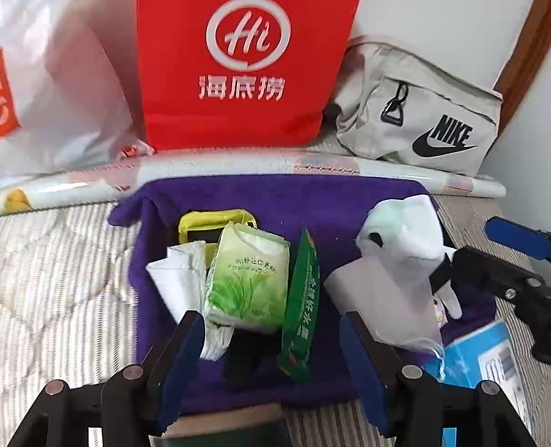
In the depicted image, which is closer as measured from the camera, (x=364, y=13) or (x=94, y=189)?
(x=94, y=189)

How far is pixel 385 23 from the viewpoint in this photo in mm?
352

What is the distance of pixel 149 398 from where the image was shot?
0.207 feet

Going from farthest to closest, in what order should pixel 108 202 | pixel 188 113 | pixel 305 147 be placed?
1. pixel 305 147
2. pixel 188 113
3. pixel 108 202

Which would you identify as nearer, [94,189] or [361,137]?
[94,189]

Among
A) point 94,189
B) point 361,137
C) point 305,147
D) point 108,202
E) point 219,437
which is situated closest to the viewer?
point 219,437

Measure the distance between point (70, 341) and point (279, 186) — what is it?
252 mm

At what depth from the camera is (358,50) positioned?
0.31 metres

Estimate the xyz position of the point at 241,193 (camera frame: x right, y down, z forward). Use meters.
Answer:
(-0.034, -0.030, 0.280)

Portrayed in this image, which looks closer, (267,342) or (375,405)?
(375,405)

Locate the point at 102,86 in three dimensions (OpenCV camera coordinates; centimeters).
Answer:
(-18.1, -14.9, 23.4)

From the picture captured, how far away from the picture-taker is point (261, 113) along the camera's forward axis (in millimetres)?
323

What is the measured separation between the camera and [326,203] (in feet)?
1.02

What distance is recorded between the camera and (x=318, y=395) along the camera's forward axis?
167 millimetres

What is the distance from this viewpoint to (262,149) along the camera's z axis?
1.087 feet

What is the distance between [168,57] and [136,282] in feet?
0.73

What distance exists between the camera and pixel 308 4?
0.22 metres

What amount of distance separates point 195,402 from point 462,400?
15.0cm

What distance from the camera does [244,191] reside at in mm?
281

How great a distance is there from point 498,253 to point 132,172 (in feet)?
1.74

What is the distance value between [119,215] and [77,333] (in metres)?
0.12

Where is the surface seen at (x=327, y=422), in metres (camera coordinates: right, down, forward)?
(0.043, 0.159, 0.183)

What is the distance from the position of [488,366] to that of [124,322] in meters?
0.32
